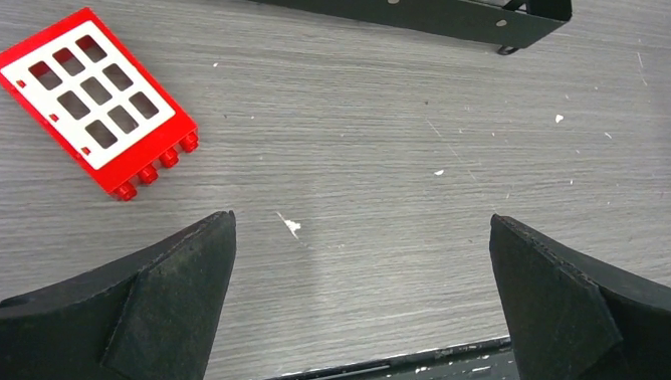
Q: Which one is closer up, the spot at pixel column 115, row 190 or the spot at pixel column 347, row 315?
A: spot at pixel column 115, row 190
Q: What's the depth of the spot at pixel column 267, row 377 in this frame? Measure in inches. Roughly is fine. Just the number.
A: 12
Q: What distance separates the spot at pixel column 657, row 229 from the camera? Measure in inches. Roughly is fine. Just the number.
A: 17
Q: Does the camera see the spot at pixel column 227, row 9 from a shorter distance than the spot at pixel column 45, row 168? Yes or no?
A: No.
Q: Along the viewing direction, how far away is the spot at pixel column 169, row 369? Measure in inches. Roughly is fine. Just the number.
A: 4
Q: The spot at pixel column 657, row 229 and the spot at pixel column 227, row 9: distance? Measure in inches. Roughly is fine. Just the number.
A: 18
Q: From the spot at pixel column 347, row 315, how far is the spot at pixel column 267, row 377? Measure in inches. Roughly is fine. Just the number.
A: 3
